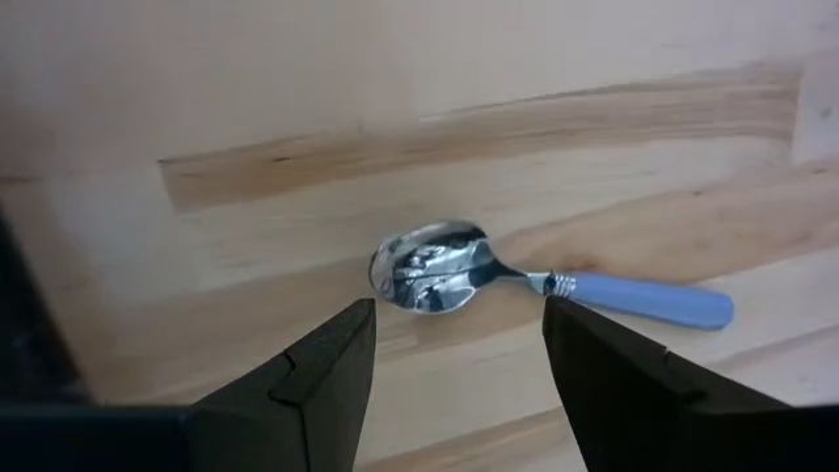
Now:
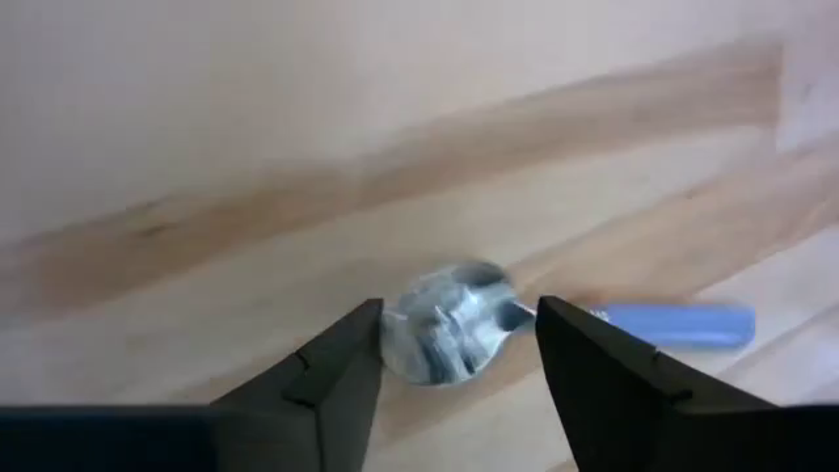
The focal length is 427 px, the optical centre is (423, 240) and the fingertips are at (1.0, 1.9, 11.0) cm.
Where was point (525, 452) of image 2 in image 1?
[506, 394]
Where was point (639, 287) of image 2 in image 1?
[636, 267]
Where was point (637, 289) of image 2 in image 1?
[635, 268]
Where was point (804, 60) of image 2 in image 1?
[824, 86]
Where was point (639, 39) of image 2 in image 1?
[659, 56]
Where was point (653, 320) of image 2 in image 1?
[634, 294]
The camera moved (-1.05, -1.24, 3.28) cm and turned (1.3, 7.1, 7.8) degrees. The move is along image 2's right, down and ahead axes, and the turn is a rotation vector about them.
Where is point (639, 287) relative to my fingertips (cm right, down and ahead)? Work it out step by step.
In image 1: (636, 267)
Lens distortion: small
Corrected for the turn = (636, 267) rotated by (-1.3, -7.1, -7.8) degrees = (576, 251)
Shift in x = 576 - 639 = -63 px
Pixels from centre = 576 - 423 = 153 px
Depth = (focal length × move right - pixels from centre × move ahead) / shift = (427 × (-1.05) - 153 × 3.28) / (-63) = (-448.35 - 501.84) / (-63) = -950.19 / (-63) = 15.1 cm
Right of the camera = (x - centre x) × depth / focal length = (639 - 423) × 15.1 / 427 = 7.6 cm
Down from the camera = (y - centre y) × depth / focal length = (287 - 240) × 15.1 / 427 = 1.7 cm
From the fingertips = (right, down, depth) - fingertips = (7.6, 1.7, 15.1) - (1.0, 1.9, 11.0) = (6.6, -0.2, 4.1) cm
Is that point where the fingertips would close? no
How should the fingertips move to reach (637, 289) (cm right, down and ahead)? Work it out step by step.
In image 1: (635, 268)
Lens distortion: small
Corrected for the turn = (635, 268) rotated by (-1.3, -7.1, -7.8) degrees = (575, 252)
Shift in x = 575 - 637 = -62 px
Pixels from centre = 575 - 423 = 152 px
Depth = (focal length × move right - pixels from centre × move ahead) / shift = (427 × (-1.05) - 152 × 3.28) / (-62) = (-448.35 - 498.56) / (-62) = -946.91 / (-62) = 15.3 cm
Right of the camera = (x - centre x) × depth / focal length = (637 - 423) × 15.3 / 427 = 7.7 cm
Down from the camera = (y - centre y) × depth / focal length = (289 - 240) × 15.3 / 427 = 1.8 cm
From the fingertips = (right, down, depth) - fingertips = (7.7, 1.8, 15.3) - (1.0, 1.9, 11.0) = (6.7, -0.1, 4.3) cm
Is that point where the fingertips would close? no
